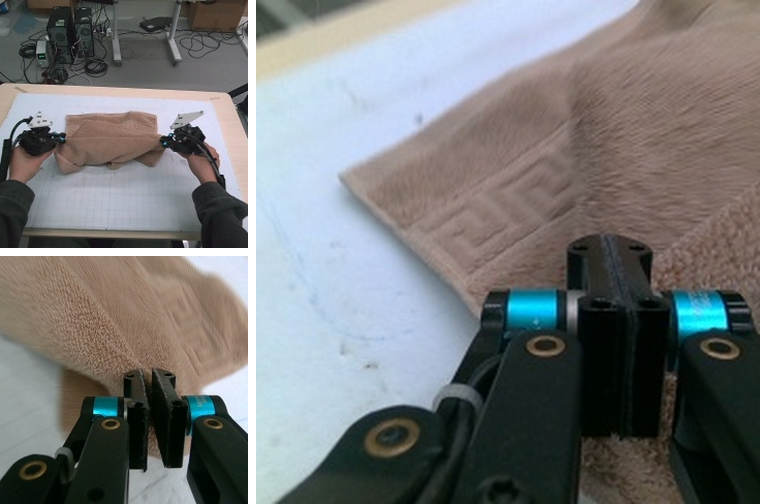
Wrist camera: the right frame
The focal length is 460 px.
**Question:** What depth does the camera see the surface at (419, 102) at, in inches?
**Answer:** ~10.9 in

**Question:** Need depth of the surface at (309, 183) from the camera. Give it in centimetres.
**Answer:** ~24.9 cm

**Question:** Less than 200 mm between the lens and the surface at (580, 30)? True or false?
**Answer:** false

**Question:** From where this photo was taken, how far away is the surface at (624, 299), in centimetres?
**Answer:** ~8.2 cm

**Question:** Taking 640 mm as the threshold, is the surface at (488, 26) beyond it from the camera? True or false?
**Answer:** false

